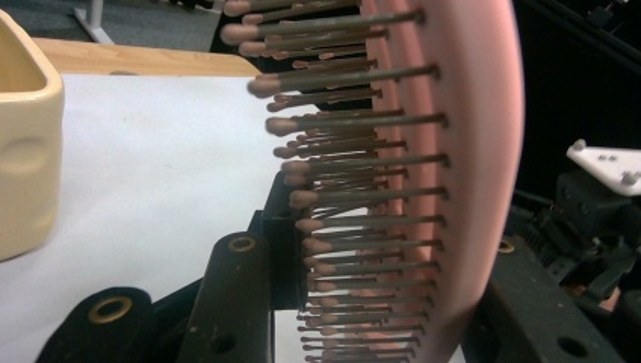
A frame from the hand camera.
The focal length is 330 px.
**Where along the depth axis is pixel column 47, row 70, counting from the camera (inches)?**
In camera coordinates, pixel column 47, row 70 has a depth of 6 in.

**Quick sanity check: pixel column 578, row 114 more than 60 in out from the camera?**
No.

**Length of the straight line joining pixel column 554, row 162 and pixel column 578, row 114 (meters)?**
Pixel column 554, row 162 and pixel column 578, row 114 are 0.13 m apart.

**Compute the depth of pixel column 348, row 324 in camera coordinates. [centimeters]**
Pixel column 348, row 324 lies at roughly 9 cm from the camera.

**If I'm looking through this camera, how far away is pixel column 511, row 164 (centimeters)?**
The range from the camera to pixel column 511, row 164 is 5 cm.

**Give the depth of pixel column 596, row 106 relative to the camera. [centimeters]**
Pixel column 596, row 106 is at a depth of 82 cm.

